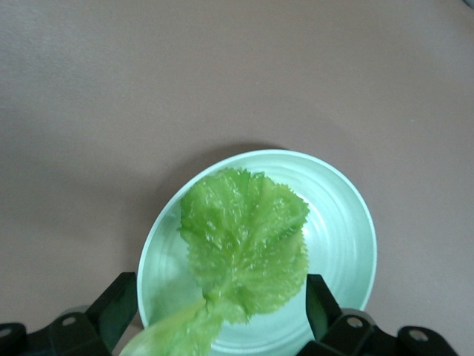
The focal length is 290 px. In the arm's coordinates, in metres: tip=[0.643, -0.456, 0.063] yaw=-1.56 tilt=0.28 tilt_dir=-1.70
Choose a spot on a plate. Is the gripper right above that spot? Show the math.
Plate: pixel (339, 231)
Where the gripper would land: (210, 265)
Offset right in the picture: about 0.120 m
Offset up in the picture: about 0.005 m
Picture right, in the arm's axes = (cos(yaw), sin(yaw)) = (cos(-1.56), sin(-1.56)) = (0.011, -1.000)
Picture up, in the arm's axes = (-sin(yaw), cos(yaw)) = (1.000, 0.011)
Move = offset right * picture right + offset up * picture up = 0.120 * (0.011, -1.000) + 0.005 * (1.000, 0.011) = (0.006, -0.120) m
Goal = tip + move = (0.643, -0.456) + (0.006, -0.120) = (0.649, -0.576) m
Distance to move = sqrt(0.006^2 + (-0.120)^2) = 0.120 m
Lined up (within 0.02 m)? 0.120 >= 0.02, so no
